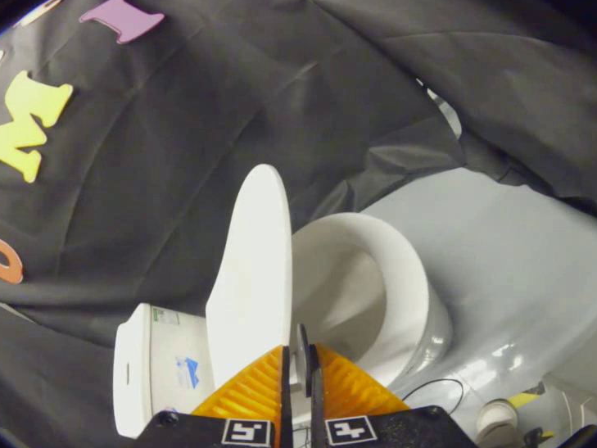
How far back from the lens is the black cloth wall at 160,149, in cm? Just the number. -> 75.2
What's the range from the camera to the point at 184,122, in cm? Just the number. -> 73.9
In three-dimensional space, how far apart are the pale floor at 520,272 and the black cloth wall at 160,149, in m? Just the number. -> 1.137
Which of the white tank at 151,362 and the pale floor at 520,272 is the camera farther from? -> pale floor
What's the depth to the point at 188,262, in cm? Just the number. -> 105.8
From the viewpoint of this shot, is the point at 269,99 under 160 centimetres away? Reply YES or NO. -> YES
